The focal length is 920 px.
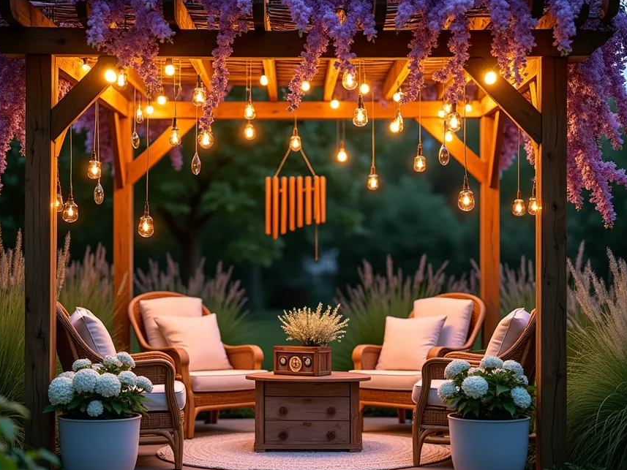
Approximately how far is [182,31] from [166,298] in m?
3.09

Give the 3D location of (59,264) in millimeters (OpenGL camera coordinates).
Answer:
(-1762, -208, -6320)

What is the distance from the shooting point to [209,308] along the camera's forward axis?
8889mm

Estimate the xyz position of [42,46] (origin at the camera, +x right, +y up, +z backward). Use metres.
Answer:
(-1.58, 1.10, -5.30)

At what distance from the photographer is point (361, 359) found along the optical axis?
753cm

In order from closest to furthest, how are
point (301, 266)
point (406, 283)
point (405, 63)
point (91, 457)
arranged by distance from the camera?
point (91, 457) < point (405, 63) < point (406, 283) < point (301, 266)

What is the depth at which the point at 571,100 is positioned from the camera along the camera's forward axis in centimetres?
571

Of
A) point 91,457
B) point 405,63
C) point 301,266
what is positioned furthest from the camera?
point 301,266

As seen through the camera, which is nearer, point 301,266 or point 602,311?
point 602,311

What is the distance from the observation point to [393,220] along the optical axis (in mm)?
26429

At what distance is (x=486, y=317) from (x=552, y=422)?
2.59 m

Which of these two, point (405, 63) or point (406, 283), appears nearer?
point (405, 63)

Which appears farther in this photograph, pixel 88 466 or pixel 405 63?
pixel 405 63

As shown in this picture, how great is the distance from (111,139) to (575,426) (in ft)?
14.3

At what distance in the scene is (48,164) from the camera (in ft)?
17.4

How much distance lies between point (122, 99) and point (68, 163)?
4.61 meters

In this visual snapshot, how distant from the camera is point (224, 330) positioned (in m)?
8.63

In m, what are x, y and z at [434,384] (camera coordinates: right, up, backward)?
(0.77, -0.96, -5.90)

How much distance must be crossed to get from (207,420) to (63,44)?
12.9 ft

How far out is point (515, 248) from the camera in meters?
24.4

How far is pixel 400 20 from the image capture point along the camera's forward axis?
5.05 metres

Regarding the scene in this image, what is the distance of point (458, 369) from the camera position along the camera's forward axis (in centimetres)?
536

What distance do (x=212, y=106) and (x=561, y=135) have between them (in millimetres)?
2081
